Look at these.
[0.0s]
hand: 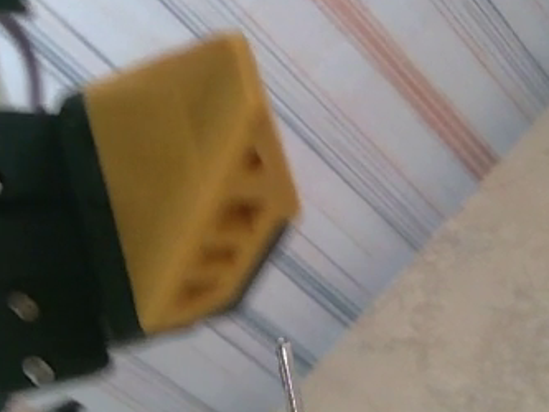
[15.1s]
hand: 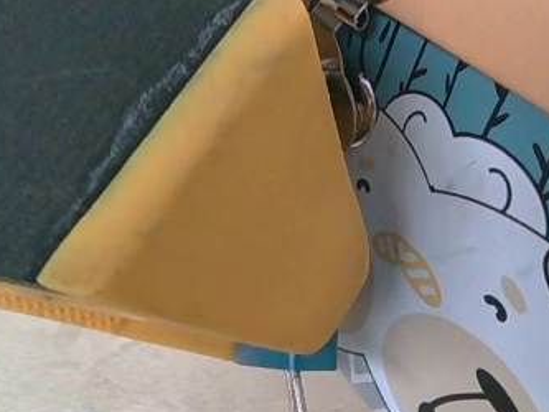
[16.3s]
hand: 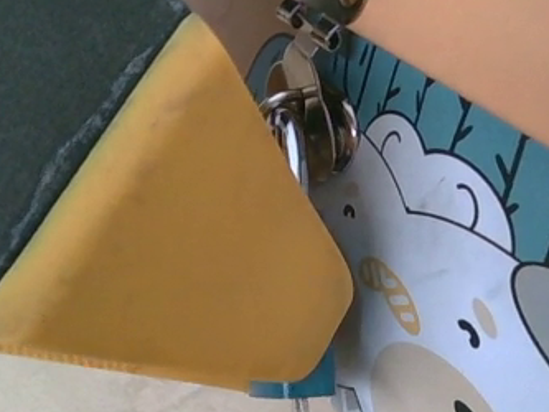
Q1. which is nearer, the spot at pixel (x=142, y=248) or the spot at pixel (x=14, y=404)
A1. the spot at pixel (x=142, y=248)

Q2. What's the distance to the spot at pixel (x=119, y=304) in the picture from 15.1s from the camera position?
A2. ~5.7 cm

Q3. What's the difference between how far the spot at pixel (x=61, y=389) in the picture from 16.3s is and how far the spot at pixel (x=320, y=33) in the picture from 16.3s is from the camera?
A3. ~13.6 cm

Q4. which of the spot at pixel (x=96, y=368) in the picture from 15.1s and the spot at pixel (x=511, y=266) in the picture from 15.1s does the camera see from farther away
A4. the spot at pixel (x=96, y=368) in the picture from 15.1s

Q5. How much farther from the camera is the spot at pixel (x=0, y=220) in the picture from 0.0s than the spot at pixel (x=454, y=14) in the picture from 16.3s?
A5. 8.5 cm

